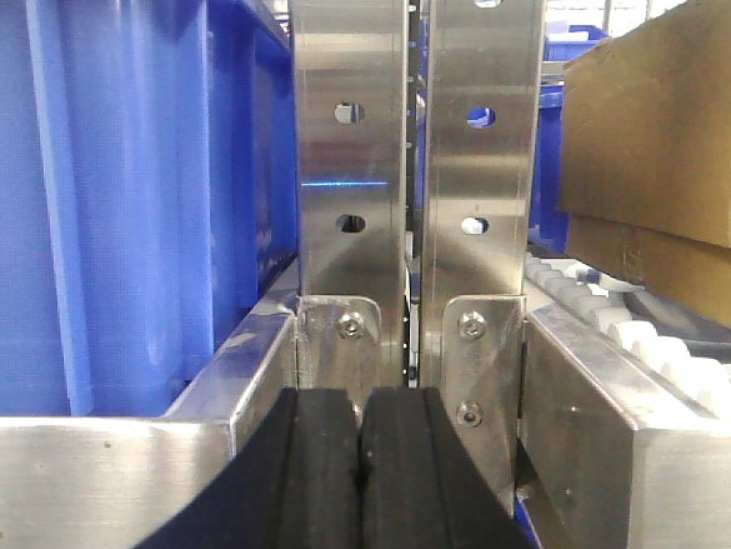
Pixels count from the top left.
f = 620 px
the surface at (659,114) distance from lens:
0.395 meters
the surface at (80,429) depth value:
0.169 meters
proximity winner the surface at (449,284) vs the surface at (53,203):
the surface at (53,203)
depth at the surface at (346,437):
0.089 meters
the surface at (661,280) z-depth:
0.403 meters
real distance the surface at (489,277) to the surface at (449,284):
0.018 meters
